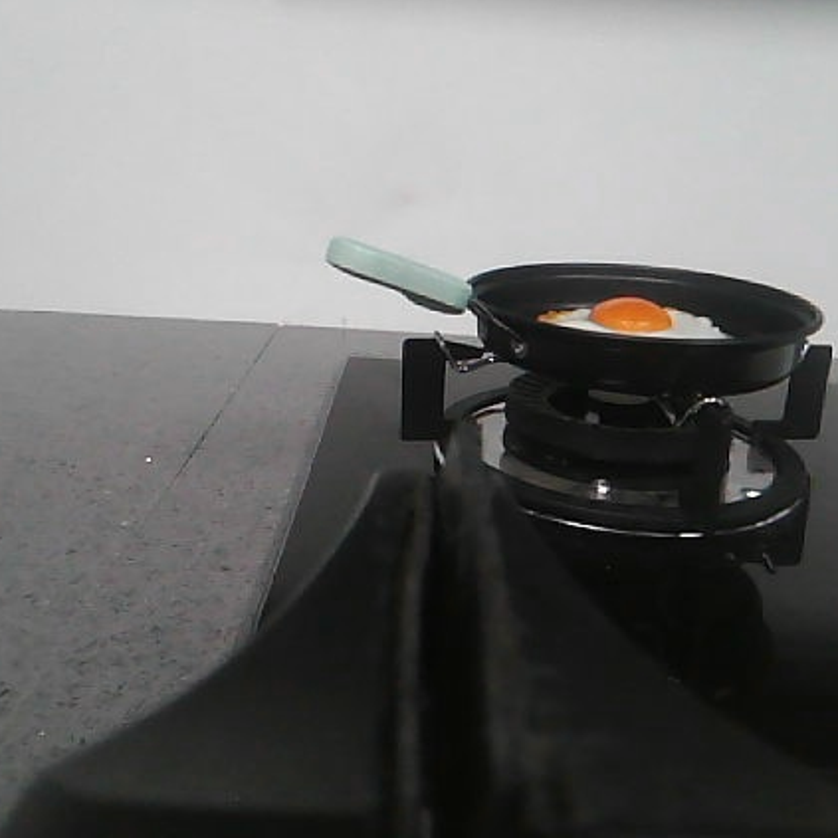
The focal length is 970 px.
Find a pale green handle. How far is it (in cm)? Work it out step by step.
Position in the image: (397, 272)
Opposite edges: (328, 251), (468, 301)
Apparent size = √((468 - 328)² + (301 - 251)²) = 149 px
Real size ≈ 6.1 cm
Depth = focal length · real size / apparent size = 970 · 6.1 / 149 = 39.7 cm
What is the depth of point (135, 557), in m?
0.372
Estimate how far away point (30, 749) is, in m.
0.264
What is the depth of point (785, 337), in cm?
39.4
